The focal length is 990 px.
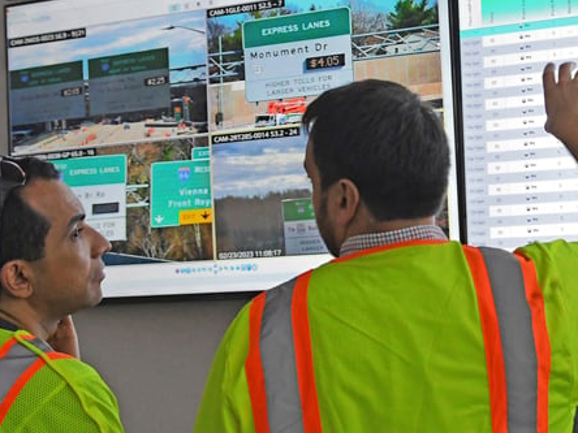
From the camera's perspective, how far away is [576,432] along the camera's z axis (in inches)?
87.6

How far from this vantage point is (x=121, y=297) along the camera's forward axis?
263 centimetres

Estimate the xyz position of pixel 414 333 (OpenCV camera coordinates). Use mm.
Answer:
(150, 140, 1177)

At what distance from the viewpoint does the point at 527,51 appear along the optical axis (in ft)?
7.52

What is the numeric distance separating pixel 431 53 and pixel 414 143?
1204 millimetres

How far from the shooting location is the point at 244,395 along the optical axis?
3.94 ft

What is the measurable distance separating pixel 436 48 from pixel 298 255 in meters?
0.61

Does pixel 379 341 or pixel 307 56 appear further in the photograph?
pixel 307 56

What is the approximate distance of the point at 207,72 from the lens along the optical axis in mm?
2590

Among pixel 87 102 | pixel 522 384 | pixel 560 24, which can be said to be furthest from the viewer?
pixel 87 102

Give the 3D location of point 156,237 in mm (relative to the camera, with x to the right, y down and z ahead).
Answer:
(-348, 55, 2602)

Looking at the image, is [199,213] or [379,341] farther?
[199,213]

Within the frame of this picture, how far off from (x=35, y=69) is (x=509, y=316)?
1.95 meters

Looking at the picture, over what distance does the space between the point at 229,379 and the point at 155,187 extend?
145cm

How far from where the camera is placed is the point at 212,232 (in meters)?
2.55

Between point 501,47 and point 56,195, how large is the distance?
1158mm

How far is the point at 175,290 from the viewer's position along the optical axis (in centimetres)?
258

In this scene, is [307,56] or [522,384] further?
[307,56]

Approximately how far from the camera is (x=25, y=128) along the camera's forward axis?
9.12 feet

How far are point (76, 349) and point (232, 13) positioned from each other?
3.44 feet

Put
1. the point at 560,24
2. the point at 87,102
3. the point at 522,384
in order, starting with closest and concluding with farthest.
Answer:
the point at 522,384, the point at 560,24, the point at 87,102

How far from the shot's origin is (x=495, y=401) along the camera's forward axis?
1.16m

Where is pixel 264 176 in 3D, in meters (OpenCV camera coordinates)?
(-0.06, -0.10, 2.51)
